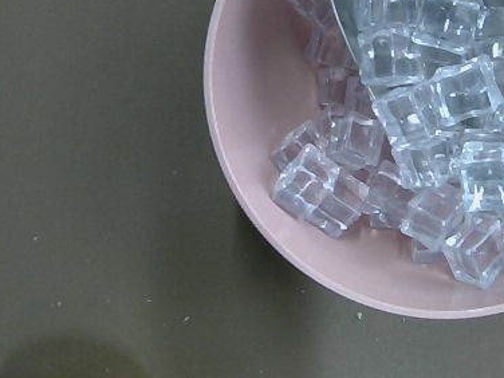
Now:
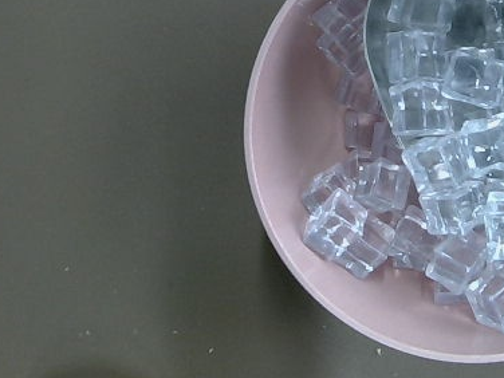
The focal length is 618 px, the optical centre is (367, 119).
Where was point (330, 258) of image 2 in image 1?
[302, 216]
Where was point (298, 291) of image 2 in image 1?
[274, 256]
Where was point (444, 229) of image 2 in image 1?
[418, 183]
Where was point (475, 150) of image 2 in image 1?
[447, 98]
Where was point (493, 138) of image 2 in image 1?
[466, 84]
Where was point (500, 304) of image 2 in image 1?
[478, 260]
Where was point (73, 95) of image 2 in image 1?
[35, 59]
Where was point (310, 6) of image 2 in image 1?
out of view
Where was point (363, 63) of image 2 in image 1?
[332, 13]
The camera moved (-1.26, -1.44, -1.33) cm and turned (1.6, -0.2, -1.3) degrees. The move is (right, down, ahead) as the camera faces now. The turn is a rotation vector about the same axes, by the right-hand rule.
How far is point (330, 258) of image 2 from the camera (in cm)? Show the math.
Same point in image 1: (302, 216)
Lens distortion: small
Without the rotation = (302, 216) rotated by (-1.6, 0.2, 1.3) degrees = (301, 232)
Shift in x = 301 - 330 = -29 px
Pixels from centre = 301 - 367 = -66 px
Depth = (focal length * move right - pixels from centre * move ahead) / shift = (618 * (-1.26) - (-66) * (-1.33)) / (-29) = (-778.68 - 87.78) / (-29) = -866.46 / (-29) = 29.9 cm
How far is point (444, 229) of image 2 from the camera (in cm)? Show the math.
Same point in image 1: (418, 183)
Lens distortion: small
Without the rotation = (418, 183) rotated by (-1.6, 0.2, 1.3) degrees = (419, 202)
Shift in y = 202 - 229 = -27 px
Pixels from centre = 202 - 119 = 83 px
Depth = (focal length * move down - pixels from centre * move ahead) / shift = (618 * (-1.44) - 83 * (-1.33)) / (-27) = (-889.92 - (-110.39)) / (-27) = -779.53 / (-27) = 28.9 cm
